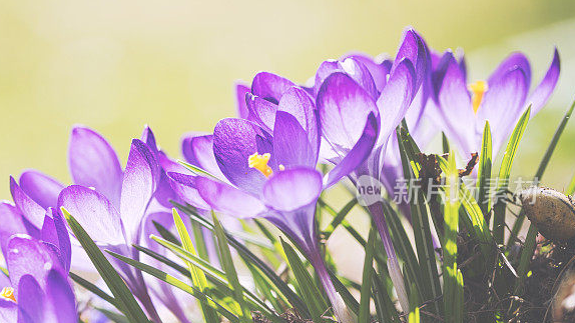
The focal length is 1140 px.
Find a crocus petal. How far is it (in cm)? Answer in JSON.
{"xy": [137, 187], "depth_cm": 34.5}
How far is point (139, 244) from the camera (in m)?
0.369
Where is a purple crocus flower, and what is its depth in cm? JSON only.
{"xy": [373, 101], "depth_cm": 32.2}
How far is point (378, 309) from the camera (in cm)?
35.9
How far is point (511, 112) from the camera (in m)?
0.373
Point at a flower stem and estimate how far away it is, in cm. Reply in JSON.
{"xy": [334, 296], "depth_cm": 34.7}
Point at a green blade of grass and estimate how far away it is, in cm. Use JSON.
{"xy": [246, 318], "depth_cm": 34.3}
